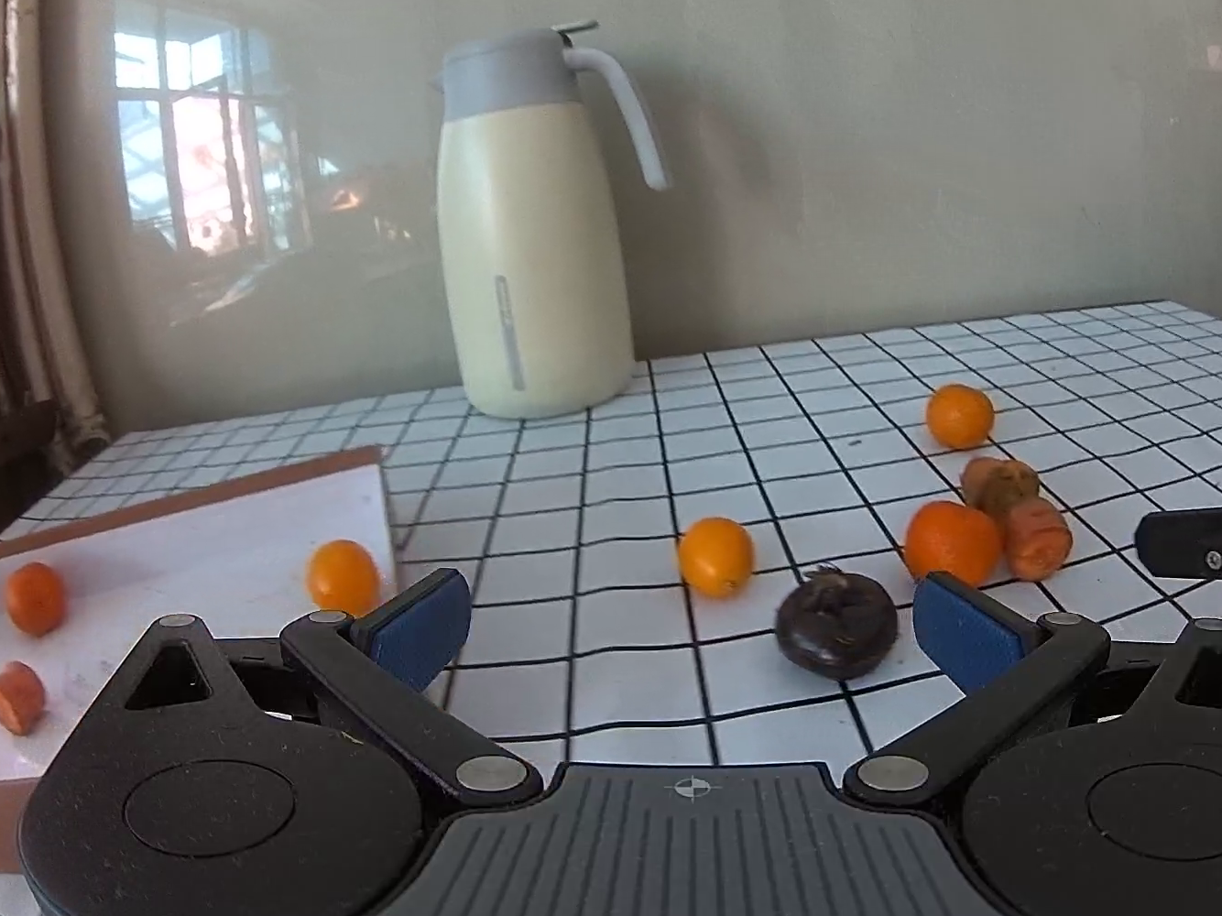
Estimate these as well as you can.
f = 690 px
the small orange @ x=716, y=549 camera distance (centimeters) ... 27.0
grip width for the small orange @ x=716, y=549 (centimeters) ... 3.1
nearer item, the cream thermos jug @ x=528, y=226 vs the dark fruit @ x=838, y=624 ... dark fruit
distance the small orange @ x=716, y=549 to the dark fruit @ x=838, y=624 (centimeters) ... 6.6
